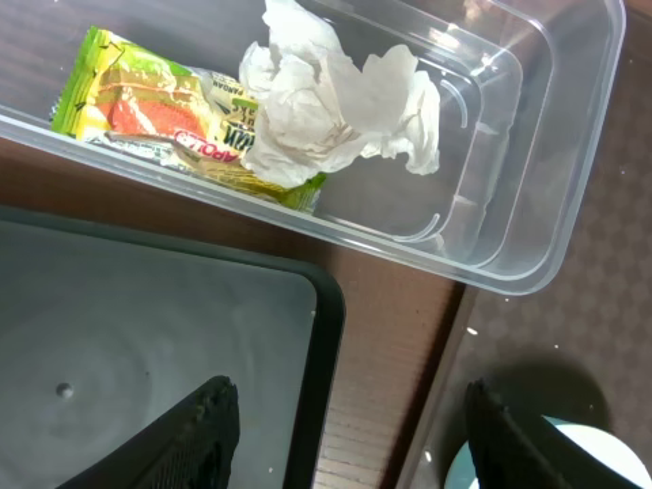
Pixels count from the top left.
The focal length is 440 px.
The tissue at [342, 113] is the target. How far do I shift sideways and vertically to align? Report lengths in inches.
0.1 in to the left, then 1.5 in up

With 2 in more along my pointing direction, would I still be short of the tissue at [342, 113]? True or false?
true

